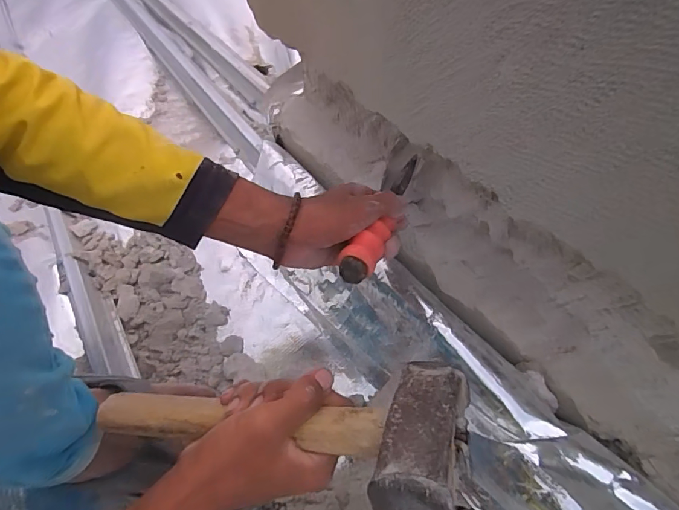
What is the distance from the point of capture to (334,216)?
338 millimetres

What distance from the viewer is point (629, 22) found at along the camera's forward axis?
0.655 feet

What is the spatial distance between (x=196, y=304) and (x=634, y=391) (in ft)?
1.60

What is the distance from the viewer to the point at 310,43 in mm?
474

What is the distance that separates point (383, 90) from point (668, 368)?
32.1cm

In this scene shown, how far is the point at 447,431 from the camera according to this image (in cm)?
23.2

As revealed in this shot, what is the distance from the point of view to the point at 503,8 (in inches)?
9.92

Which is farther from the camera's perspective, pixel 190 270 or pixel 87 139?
pixel 190 270

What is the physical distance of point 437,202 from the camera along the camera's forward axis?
0.47m

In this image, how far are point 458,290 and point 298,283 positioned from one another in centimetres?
19.7

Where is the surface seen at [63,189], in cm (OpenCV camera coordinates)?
(-20.0, -4.7, 30.5)

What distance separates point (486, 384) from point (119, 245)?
0.54m

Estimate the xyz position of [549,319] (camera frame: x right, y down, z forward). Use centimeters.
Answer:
(19.9, 6.1, 39.9)

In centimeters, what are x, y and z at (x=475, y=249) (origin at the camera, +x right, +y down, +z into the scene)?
(14.6, -0.6, 45.2)

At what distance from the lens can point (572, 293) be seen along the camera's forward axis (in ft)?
1.16

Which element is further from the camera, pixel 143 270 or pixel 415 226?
pixel 143 270

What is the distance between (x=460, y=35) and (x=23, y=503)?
62.7 centimetres

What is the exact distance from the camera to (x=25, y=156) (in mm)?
285

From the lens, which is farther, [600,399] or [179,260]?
[179,260]

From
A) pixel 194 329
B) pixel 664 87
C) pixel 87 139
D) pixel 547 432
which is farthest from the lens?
pixel 194 329

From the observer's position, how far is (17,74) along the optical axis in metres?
0.28

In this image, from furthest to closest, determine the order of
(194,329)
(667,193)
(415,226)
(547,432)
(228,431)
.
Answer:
(194,329)
(415,226)
(547,432)
(228,431)
(667,193)

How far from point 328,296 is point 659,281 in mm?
330
